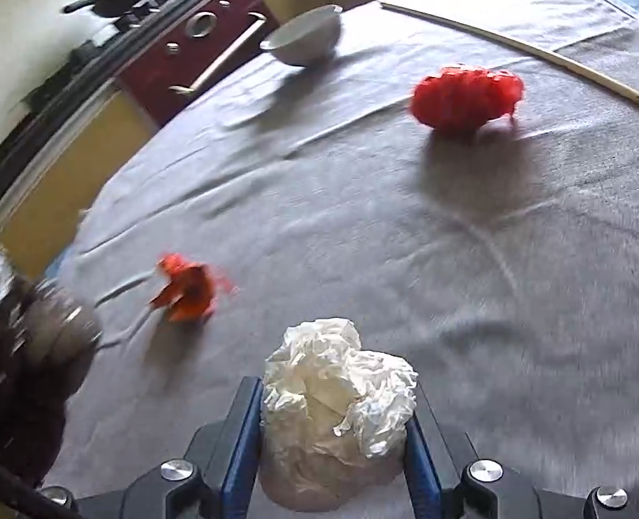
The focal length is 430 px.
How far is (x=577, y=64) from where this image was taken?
0.278 metres

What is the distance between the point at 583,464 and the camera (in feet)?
0.441

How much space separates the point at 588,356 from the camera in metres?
0.162

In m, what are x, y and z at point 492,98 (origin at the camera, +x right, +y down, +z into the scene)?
(0.119, -0.112, 0.266)

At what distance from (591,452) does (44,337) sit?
0.248m

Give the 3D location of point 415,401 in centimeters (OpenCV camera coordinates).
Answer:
(2.4, 3.6, 10.3)

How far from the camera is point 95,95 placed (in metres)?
0.730

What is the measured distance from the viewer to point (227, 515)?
0.068 meters

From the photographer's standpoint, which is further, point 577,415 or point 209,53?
point 209,53

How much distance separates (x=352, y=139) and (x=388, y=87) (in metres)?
0.082

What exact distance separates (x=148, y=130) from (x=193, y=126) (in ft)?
0.876

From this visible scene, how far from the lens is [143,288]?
39.2cm

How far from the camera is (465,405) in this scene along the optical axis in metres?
0.180

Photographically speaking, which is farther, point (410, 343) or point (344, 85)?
point (344, 85)

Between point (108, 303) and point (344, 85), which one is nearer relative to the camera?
point (108, 303)

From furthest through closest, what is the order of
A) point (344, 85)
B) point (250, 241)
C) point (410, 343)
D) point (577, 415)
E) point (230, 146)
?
1. point (230, 146)
2. point (344, 85)
3. point (250, 241)
4. point (410, 343)
5. point (577, 415)

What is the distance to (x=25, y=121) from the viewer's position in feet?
3.406

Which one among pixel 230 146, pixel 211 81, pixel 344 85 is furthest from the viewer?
pixel 211 81

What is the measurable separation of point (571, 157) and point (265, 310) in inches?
8.88

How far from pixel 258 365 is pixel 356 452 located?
17.2cm

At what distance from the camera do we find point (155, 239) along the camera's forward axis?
441mm

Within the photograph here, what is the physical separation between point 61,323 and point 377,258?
0.184m

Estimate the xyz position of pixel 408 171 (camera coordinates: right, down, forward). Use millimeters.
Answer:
(64, -64, 304)
